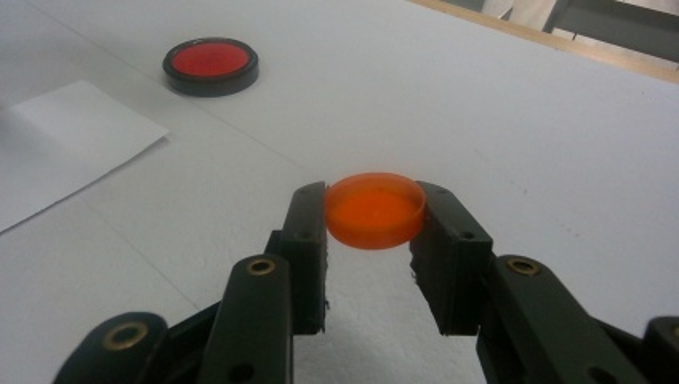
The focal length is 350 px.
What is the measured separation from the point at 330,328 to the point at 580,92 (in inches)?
11.30

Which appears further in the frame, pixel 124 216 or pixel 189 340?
pixel 124 216

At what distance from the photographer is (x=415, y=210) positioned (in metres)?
0.080

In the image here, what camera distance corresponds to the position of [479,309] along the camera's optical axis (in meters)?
0.072

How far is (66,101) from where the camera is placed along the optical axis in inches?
9.11

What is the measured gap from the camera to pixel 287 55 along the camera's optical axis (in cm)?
29.7

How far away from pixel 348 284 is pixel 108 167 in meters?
0.149

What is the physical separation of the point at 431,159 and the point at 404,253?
0.245 feet

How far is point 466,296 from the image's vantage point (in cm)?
7.1

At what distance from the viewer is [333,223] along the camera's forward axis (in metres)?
0.080

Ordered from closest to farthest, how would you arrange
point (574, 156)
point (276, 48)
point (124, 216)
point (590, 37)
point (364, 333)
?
point (364, 333)
point (124, 216)
point (574, 156)
point (276, 48)
point (590, 37)

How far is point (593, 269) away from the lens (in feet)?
0.552

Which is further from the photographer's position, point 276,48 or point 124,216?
point 276,48

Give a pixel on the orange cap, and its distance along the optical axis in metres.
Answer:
[373,210], 0.082 metres

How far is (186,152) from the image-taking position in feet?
0.675

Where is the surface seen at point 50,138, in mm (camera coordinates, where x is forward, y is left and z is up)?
(205, 172, 32)

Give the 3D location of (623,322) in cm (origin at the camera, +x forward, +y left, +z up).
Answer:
(15.0, -12.4, -5.7)
